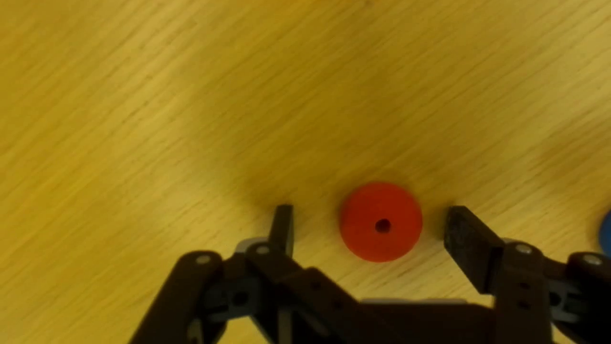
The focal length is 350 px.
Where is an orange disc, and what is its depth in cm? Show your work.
Location: (380, 210)
Edges: (341, 222), (422, 222)
Span in the image = 422 - 341 = 81 px
Physical span: about 3.6 cm
Depth = focal length * physical span / span in the image = 350 * 3.6 / 81 = 15.6 cm
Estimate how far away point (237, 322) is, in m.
0.176
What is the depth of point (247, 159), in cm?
15.4
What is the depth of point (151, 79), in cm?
14.4
